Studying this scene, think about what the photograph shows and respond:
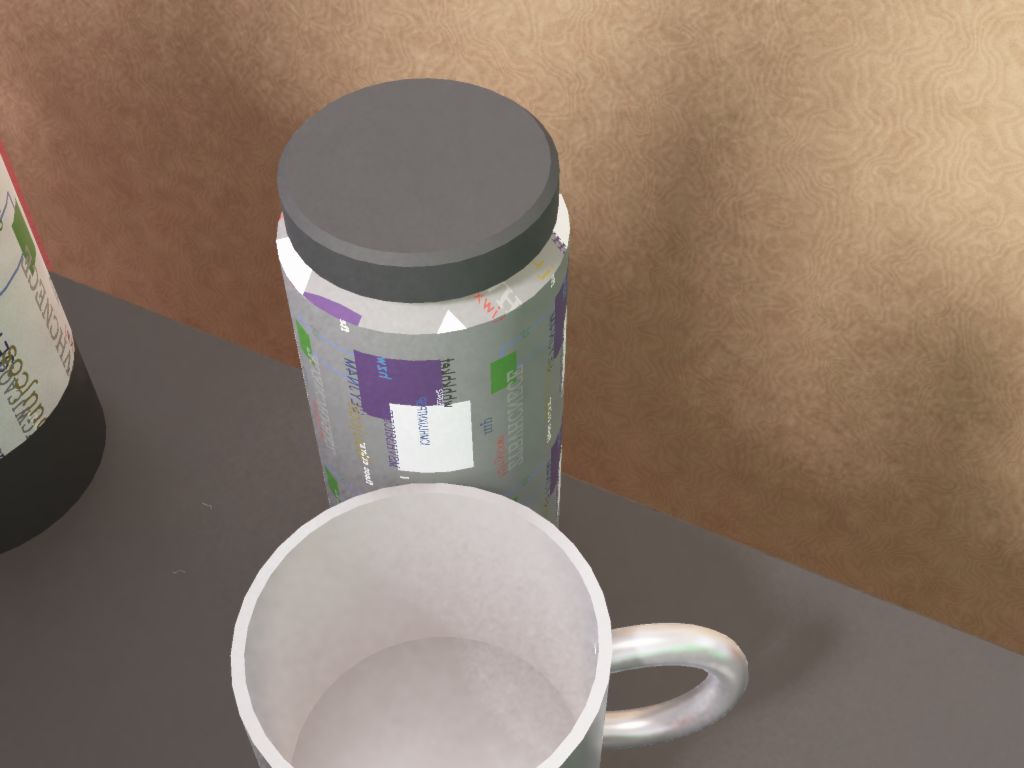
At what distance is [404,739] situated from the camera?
1.166 ft

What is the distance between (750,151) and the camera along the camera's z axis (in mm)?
742

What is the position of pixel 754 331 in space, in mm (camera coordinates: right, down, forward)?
(160, -35, 846)

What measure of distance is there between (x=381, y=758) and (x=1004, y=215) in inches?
19.53

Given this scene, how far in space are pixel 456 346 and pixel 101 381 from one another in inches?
8.10

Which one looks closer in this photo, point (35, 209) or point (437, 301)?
point (437, 301)

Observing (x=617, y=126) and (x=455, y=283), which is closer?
(x=455, y=283)

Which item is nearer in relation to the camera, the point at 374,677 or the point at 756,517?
the point at 374,677

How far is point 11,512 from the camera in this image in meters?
0.390

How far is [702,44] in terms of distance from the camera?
705 millimetres

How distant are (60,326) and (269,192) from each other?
0.609m

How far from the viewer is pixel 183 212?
3.450ft

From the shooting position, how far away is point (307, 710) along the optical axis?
0.358m

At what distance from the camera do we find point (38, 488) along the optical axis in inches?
15.46

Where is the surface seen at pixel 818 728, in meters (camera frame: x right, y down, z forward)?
(0.086, 0.097, 0.361)

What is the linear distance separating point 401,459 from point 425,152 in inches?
3.00

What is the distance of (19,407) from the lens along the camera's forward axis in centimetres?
37.0
